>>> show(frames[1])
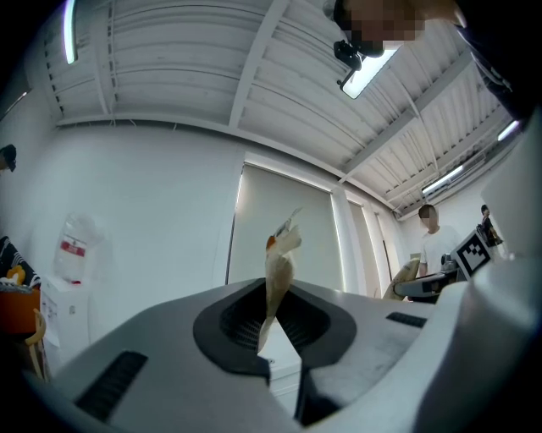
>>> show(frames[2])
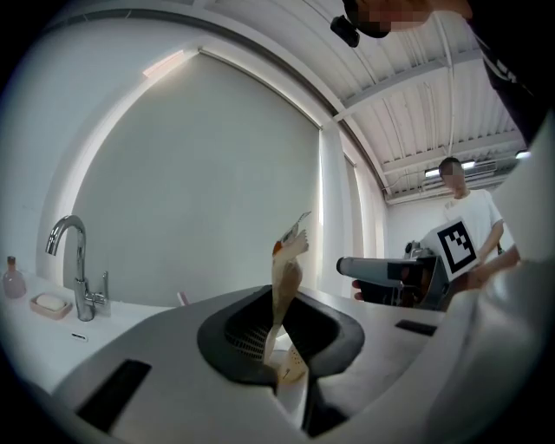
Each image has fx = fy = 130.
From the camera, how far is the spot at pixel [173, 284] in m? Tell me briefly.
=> About 0.45 m.
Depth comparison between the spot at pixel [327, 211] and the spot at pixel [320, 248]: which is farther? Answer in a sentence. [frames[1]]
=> I'd go with the spot at pixel [327, 211].
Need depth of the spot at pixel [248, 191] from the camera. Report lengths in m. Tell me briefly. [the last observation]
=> Roughly 0.75 m from the viewpoint.
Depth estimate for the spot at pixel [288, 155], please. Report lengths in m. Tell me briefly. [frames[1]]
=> Somewhere near 1.91 m.
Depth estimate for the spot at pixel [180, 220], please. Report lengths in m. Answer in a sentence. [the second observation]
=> That's 0.51 m.
